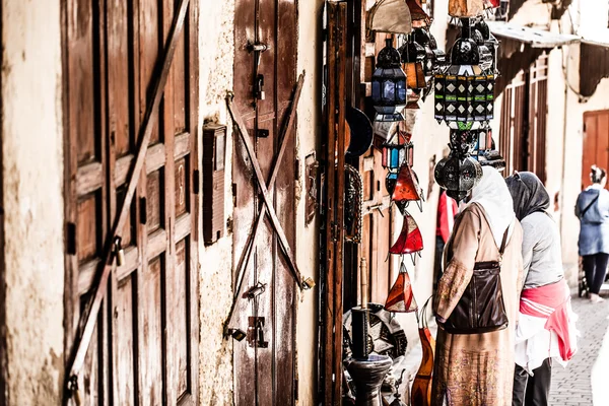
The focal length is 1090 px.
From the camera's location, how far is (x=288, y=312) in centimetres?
622

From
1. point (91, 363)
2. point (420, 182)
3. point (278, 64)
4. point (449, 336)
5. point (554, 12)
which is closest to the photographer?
point (91, 363)

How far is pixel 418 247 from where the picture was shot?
7.64m

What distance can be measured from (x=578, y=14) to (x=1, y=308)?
1512 centimetres

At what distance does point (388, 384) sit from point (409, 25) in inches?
93.9

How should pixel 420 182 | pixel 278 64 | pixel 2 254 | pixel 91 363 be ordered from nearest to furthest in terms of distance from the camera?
pixel 2 254, pixel 91 363, pixel 278 64, pixel 420 182

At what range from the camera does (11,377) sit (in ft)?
9.32

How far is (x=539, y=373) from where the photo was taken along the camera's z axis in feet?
25.8

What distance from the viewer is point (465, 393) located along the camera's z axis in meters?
7.35

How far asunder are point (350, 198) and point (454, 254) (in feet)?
2.52

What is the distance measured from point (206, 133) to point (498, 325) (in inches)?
133

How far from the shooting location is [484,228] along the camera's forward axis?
706cm

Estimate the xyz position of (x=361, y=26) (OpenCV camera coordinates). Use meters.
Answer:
(0.37, -1.13, 7.00)

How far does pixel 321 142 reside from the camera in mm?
6820

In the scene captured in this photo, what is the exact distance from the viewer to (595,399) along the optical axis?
29.8 ft

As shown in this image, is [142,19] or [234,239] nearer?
[142,19]

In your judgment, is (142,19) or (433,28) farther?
(433,28)

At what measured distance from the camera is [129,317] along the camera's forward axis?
11.8 feet

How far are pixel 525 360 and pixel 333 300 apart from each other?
5.83 ft

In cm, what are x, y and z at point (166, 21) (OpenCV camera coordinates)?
(-50, -65, 392)

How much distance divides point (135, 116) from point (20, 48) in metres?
0.83

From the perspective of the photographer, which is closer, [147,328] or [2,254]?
[2,254]

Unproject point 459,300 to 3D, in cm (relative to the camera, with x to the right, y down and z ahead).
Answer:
(102, 64, 712)
